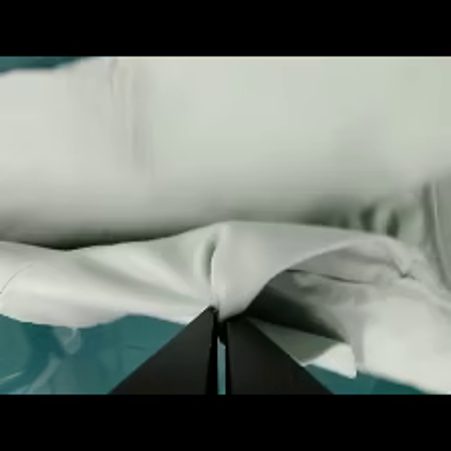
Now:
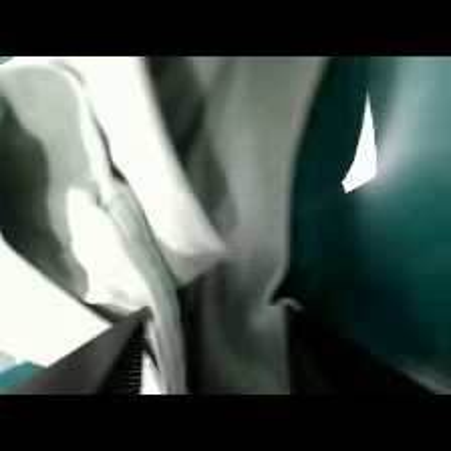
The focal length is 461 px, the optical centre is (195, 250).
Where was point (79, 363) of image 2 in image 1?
on the gripper
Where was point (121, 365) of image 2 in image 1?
on the gripper
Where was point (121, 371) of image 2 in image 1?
on the gripper
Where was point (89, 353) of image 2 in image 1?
on the gripper
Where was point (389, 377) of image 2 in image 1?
on the gripper
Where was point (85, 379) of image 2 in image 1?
on the gripper
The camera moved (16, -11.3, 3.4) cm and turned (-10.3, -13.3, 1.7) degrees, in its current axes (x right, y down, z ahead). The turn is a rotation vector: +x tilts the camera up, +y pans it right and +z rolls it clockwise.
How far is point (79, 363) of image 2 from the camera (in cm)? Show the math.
Match in image 1: it moves with the camera, so can't triangulate
Estimated depth ≈ 12.0 cm
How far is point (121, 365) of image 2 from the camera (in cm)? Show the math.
Match in image 1: it moves with the camera, so can't triangulate
Estimated depth ≈ 12.9 cm
